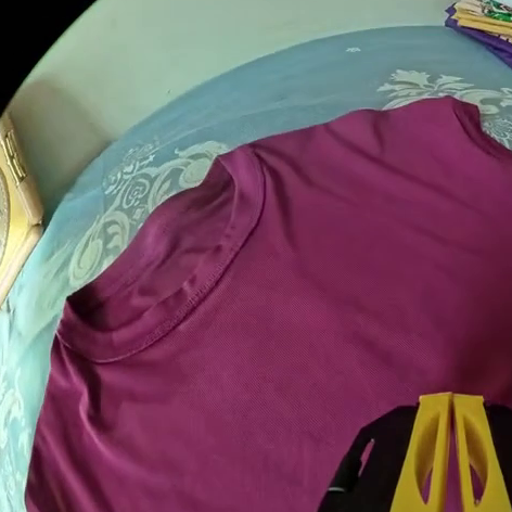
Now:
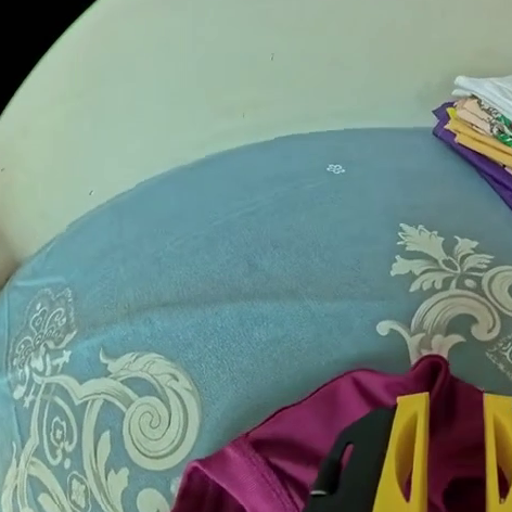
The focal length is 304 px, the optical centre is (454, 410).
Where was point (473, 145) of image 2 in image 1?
[472, 25]
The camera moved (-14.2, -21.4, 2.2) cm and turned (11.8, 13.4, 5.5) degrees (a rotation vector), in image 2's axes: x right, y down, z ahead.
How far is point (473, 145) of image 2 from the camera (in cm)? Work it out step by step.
In image 1: (472, 25)
Lens distortion: too large to triangulate
Estimated depth ≈ 38.1 cm
